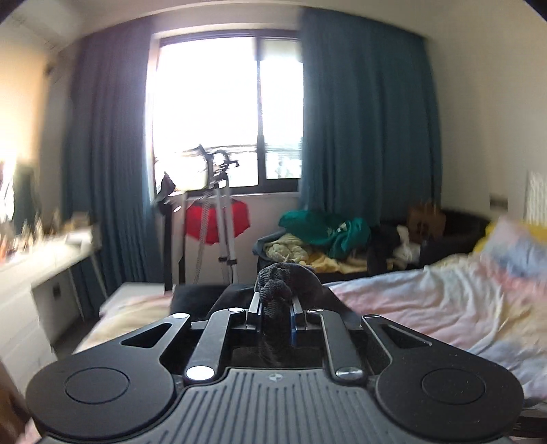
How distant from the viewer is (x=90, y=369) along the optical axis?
5.1 cm

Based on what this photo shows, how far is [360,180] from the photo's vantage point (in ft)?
5.775

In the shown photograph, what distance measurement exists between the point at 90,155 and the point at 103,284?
1035mm

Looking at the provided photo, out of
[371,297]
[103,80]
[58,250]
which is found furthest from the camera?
[103,80]

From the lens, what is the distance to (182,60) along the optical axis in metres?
1.679

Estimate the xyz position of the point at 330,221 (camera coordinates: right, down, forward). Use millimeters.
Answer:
(354, -127, 1750)

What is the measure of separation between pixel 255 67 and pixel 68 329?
8.525 feet

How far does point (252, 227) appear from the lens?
1.874 meters

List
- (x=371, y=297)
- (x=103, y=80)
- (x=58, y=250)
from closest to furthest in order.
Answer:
(x=371, y=297) → (x=58, y=250) → (x=103, y=80)

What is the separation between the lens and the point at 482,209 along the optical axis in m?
1.376

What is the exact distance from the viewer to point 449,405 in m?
0.041

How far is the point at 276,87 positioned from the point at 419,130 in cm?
120.2

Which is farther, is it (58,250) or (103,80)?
(103,80)

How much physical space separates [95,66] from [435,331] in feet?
9.011

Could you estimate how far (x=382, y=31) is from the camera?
4.987ft

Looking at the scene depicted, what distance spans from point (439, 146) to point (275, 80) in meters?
1.441

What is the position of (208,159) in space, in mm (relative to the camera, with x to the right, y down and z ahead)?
(-370, -425, 1276)

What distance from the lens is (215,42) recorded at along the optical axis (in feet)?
5.507

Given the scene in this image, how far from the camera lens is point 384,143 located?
1.725 metres

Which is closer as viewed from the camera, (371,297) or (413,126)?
(371,297)

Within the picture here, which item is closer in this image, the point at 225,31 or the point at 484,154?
the point at 484,154

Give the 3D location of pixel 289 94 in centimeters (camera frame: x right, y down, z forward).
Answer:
(8.2, -116.6, 182.9)

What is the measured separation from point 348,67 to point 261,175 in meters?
1.117
